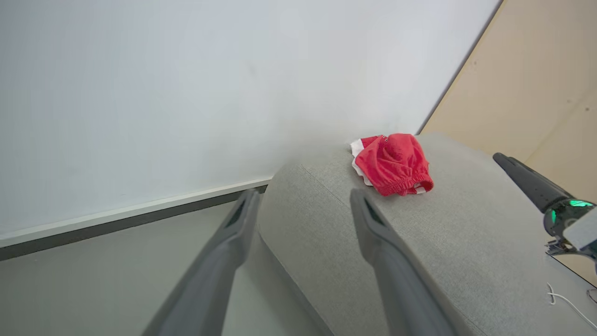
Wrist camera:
In reality, the cloth near column 390, row 164 is thirteen centimetres wide.
